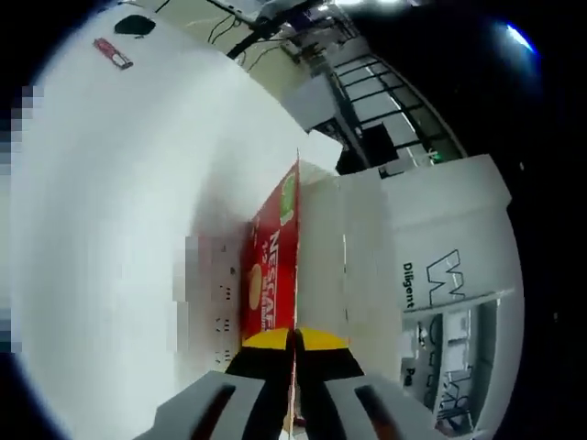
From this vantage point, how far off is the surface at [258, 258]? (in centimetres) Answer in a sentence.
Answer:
The surface at [258, 258] lies at roughly 22.4cm from the camera.
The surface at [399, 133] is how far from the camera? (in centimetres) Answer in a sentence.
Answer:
The range from the camera to the surface at [399, 133] is 298.2cm.
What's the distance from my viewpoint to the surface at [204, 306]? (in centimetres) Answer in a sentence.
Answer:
The estimated depth of the surface at [204, 306] from the camera is 21.0cm.
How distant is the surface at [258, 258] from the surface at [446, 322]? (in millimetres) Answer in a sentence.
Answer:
The segment joining the surface at [446, 322] and the surface at [258, 258] has a length of 1783mm.
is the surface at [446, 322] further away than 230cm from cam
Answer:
no
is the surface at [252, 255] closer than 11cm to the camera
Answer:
no
